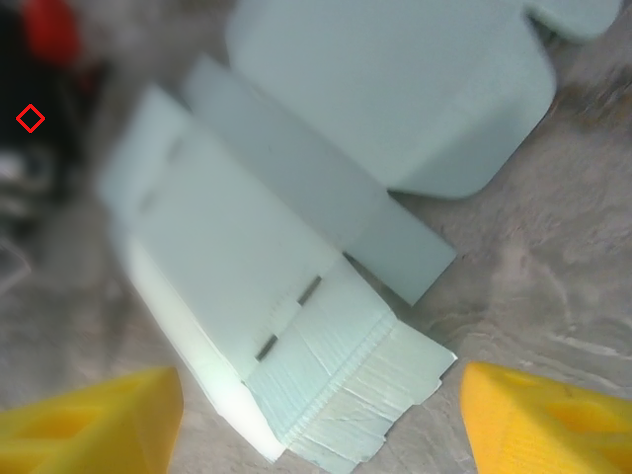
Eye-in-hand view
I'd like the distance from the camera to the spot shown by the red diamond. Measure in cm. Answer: 32.5 cm
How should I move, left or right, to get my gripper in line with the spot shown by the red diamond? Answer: left
